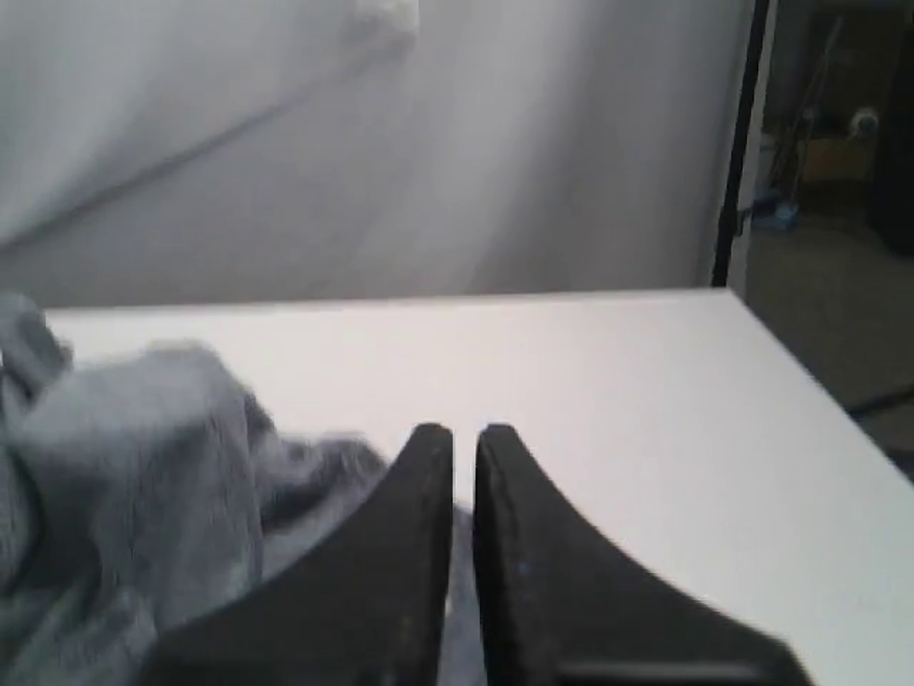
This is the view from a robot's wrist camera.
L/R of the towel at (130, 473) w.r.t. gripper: left
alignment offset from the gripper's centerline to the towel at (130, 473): 164 millimetres left / 127 millimetres down
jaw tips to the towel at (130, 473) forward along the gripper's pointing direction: 210 millimetres
